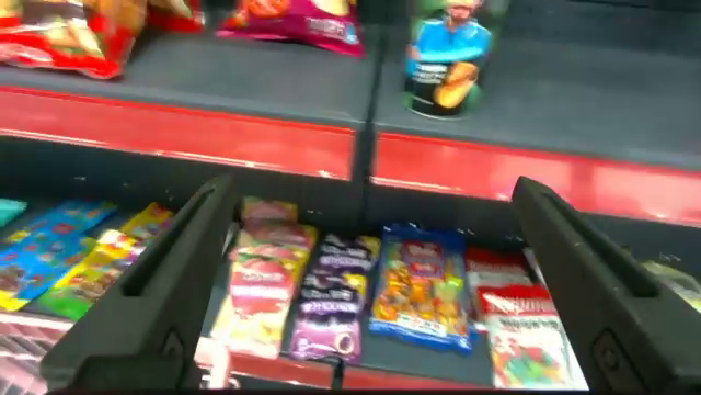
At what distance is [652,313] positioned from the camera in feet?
0.235

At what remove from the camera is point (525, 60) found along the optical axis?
409mm

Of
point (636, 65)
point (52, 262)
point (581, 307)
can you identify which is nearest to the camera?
point (581, 307)

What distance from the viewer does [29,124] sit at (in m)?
0.290

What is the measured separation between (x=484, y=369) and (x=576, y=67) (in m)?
0.438

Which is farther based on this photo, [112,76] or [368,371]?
[368,371]

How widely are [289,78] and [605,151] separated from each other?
26.1 cm

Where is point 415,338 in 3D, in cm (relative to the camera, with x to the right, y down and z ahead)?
(10.0, 21.0, 55.2)

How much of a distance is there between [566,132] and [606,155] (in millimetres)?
34

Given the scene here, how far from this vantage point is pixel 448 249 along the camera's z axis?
67.8 centimetres

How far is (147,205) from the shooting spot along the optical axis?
2.457ft

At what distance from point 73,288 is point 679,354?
80.1 centimetres

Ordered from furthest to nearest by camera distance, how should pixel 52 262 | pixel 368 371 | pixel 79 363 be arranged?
pixel 52 262 → pixel 368 371 → pixel 79 363

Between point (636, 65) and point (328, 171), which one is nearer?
point (328, 171)

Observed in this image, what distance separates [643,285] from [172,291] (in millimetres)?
104

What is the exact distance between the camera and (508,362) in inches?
21.43

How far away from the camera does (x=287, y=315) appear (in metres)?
0.580

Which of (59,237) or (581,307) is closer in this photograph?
(581,307)

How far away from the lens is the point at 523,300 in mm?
596

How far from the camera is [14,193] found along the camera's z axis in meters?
0.750

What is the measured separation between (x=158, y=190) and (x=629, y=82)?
2.600ft

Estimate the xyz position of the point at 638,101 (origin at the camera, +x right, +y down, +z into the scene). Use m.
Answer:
(0.273, -0.097, 0.335)

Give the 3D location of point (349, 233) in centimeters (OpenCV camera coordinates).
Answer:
(-0.3, 6.1, 73.1)
